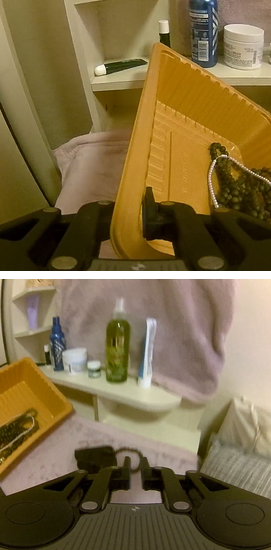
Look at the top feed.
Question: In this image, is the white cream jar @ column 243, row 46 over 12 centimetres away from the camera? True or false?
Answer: true

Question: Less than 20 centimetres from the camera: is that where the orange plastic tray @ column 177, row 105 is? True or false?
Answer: false

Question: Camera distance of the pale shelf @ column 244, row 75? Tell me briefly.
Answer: Close to 32.1 centimetres.

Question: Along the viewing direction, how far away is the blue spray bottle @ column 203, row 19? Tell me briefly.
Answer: 30.1 centimetres from the camera.

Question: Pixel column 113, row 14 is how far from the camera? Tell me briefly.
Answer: Roughly 36.8 centimetres from the viewpoint.

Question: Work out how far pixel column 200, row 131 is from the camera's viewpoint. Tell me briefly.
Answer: Roughly 32.1 centimetres.

